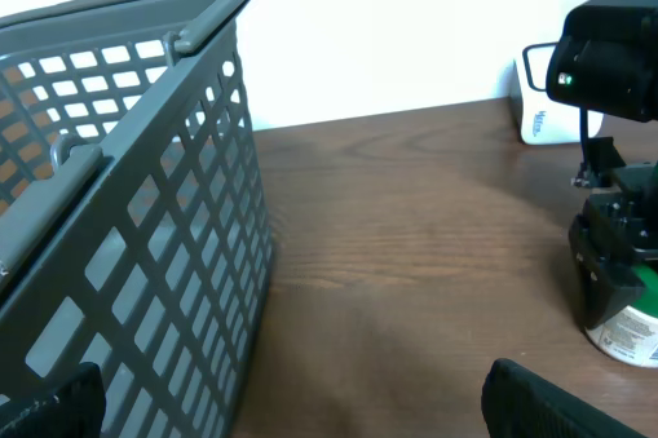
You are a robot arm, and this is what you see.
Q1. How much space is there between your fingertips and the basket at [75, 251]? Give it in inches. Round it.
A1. 3

